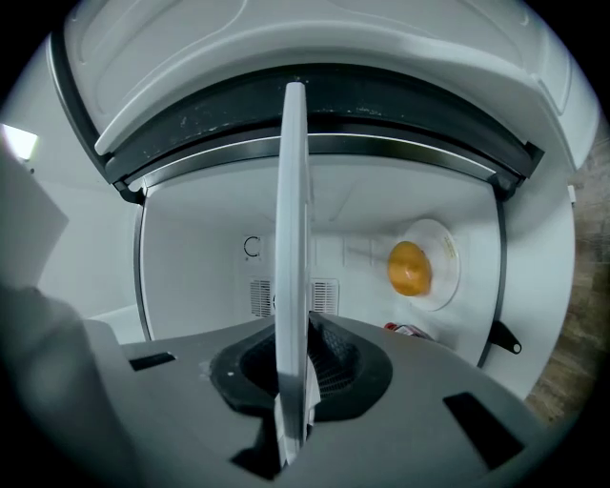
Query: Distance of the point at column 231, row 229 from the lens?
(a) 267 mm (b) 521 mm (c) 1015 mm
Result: (a) 267 mm
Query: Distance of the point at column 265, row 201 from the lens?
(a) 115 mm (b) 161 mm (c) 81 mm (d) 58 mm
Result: (b) 161 mm
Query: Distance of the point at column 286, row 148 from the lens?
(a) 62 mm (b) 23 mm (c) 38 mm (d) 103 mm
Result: (a) 62 mm
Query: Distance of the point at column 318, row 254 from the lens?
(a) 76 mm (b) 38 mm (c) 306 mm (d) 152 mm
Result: (c) 306 mm
